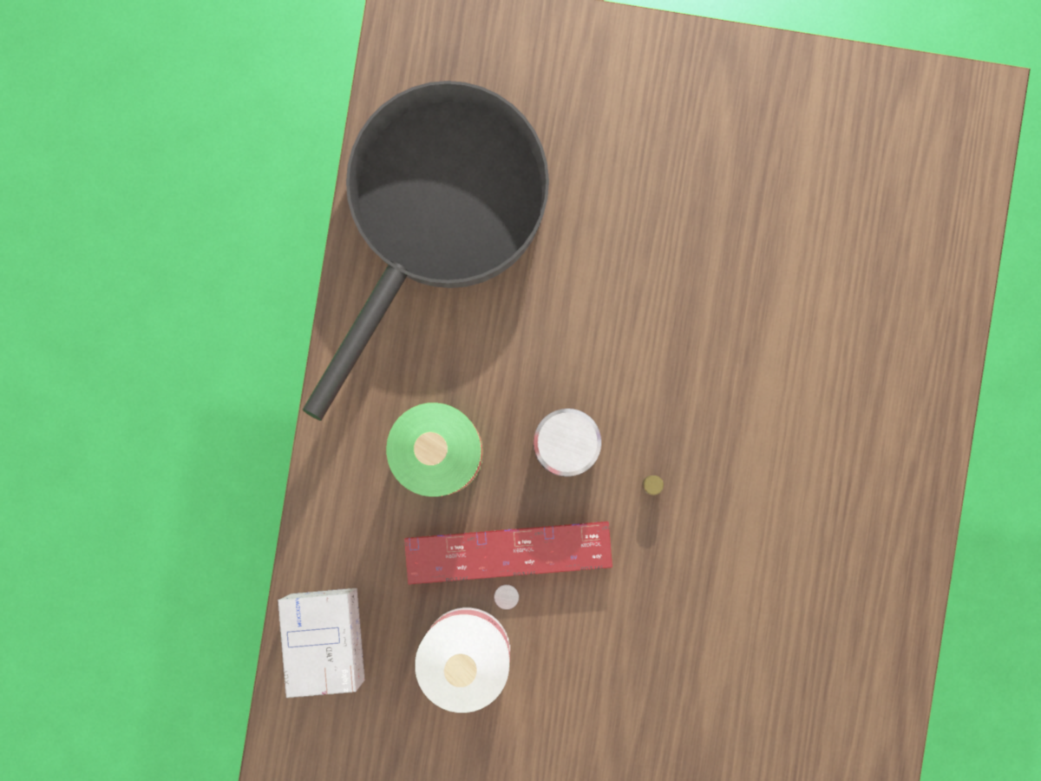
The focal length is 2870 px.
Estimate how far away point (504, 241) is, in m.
2.93
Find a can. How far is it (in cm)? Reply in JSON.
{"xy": [566, 443], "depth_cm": 280.8}
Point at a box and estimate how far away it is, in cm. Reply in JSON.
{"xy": [321, 642], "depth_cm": 276.3}
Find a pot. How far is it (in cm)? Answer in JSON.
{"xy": [438, 200], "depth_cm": 293.4}
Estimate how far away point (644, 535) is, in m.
2.93
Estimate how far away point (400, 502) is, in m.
2.93
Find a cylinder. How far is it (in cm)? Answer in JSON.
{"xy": [652, 485], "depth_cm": 287.7}
